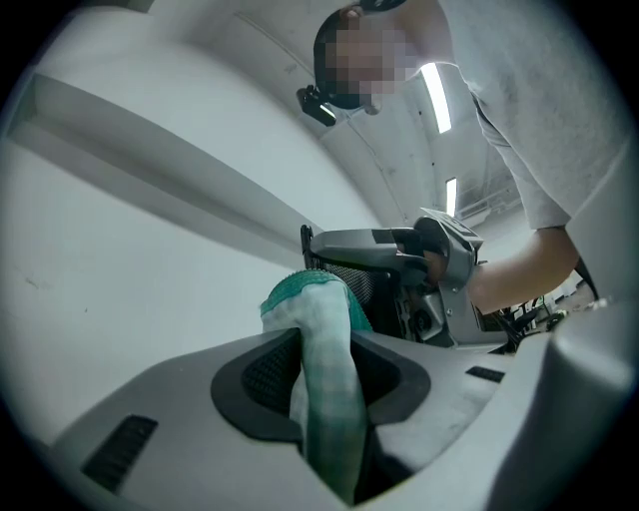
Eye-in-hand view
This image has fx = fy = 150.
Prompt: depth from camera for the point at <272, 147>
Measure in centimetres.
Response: 62.0

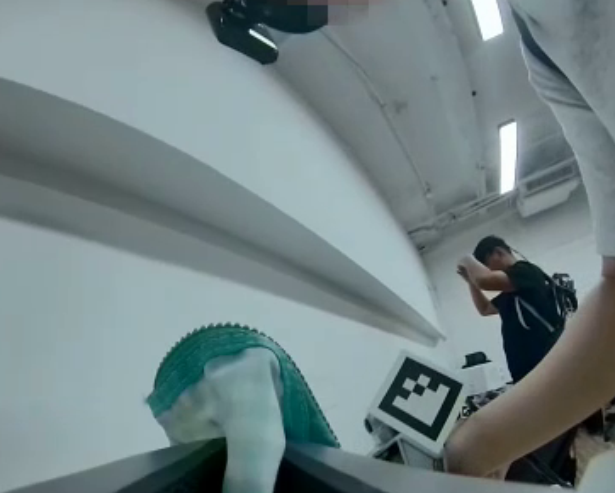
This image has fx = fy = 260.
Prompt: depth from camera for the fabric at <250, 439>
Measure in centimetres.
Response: 7.7

